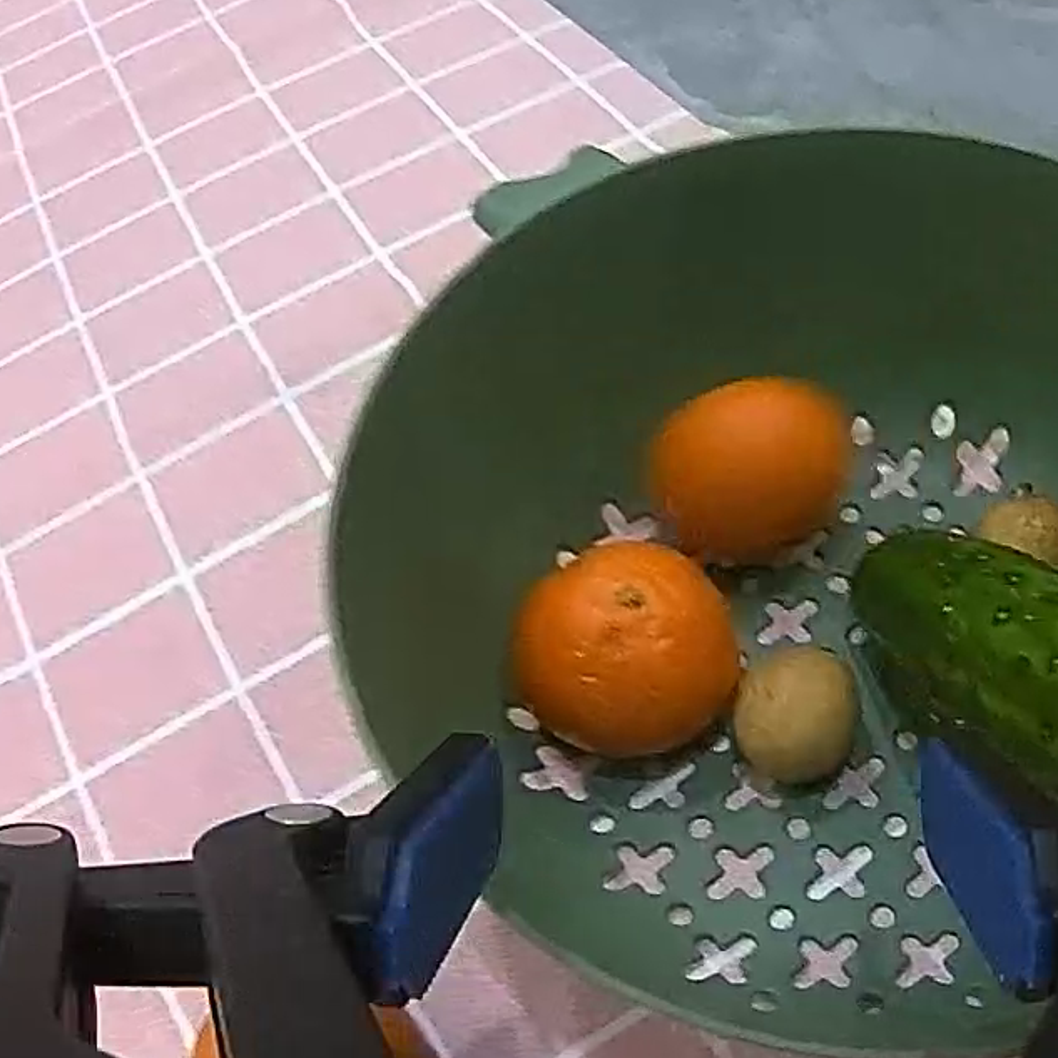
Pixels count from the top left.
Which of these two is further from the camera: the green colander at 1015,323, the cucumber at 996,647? My answer is the green colander.
